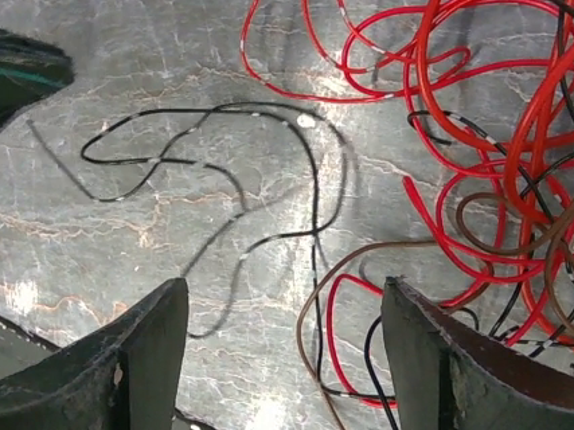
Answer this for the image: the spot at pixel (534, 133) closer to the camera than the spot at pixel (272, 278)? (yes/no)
Yes
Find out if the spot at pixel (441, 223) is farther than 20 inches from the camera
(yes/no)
No
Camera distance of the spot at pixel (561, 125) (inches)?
6.4 inches
